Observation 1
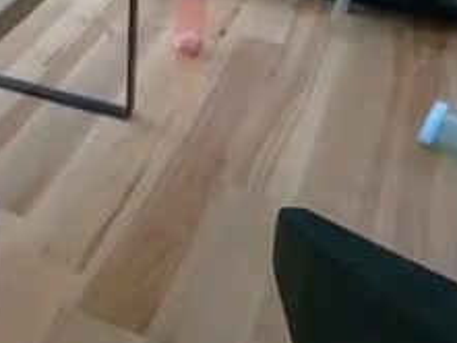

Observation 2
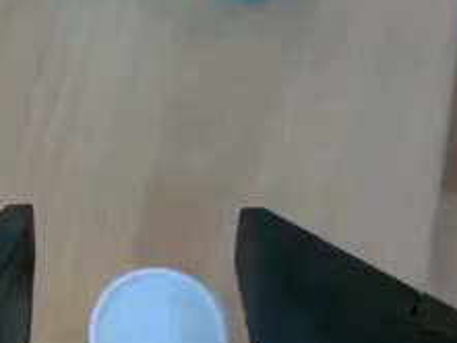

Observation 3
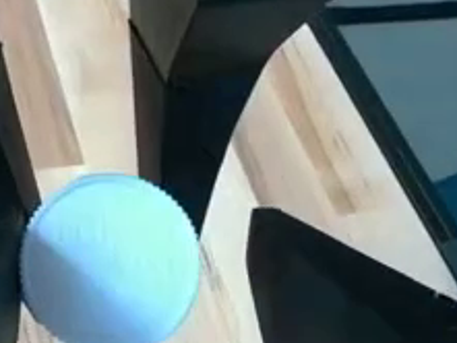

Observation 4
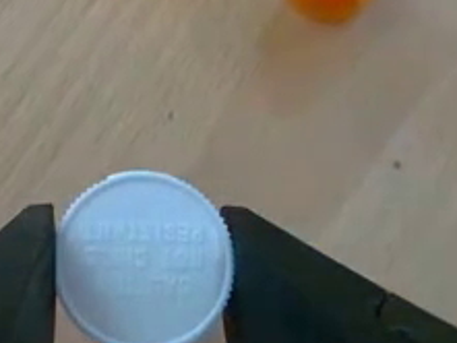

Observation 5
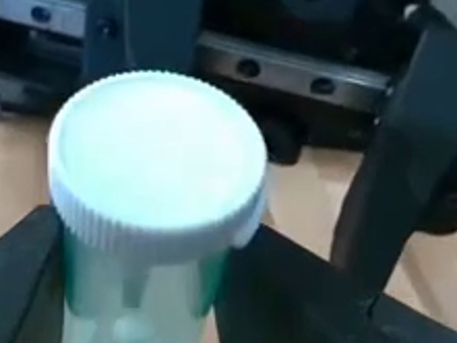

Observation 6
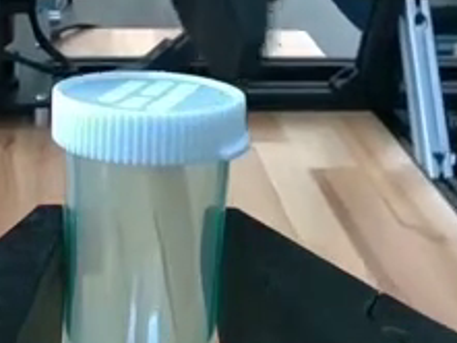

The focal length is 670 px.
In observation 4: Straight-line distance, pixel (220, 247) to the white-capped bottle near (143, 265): 1 centimetre.
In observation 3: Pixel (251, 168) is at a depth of 38 centimetres.
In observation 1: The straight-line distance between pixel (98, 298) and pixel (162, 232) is 6 centimetres.
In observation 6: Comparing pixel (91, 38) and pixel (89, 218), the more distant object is pixel (91, 38).
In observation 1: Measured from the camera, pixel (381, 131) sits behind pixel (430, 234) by 7 centimetres.
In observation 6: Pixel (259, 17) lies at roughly 12 centimetres from the camera.
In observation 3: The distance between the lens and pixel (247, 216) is 36 centimetres.
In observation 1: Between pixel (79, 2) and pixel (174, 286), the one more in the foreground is pixel (174, 286).
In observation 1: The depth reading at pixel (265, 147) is 44 centimetres.
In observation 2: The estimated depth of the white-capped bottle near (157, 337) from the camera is 13 centimetres.
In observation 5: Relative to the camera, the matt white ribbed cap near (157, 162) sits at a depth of 9 centimetres.
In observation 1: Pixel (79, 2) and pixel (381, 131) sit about 28 centimetres from each other.
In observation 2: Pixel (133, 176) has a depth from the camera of 19 centimetres.
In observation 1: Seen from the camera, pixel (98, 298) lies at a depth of 34 centimetres.
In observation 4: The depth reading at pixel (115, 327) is 9 centimetres.
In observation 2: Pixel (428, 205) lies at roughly 20 centimetres from the camera.
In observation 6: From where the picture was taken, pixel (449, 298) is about 46 centimetres away.
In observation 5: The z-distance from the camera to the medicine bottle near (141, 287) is 9 centimetres.
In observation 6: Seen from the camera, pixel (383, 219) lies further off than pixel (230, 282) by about 42 centimetres.
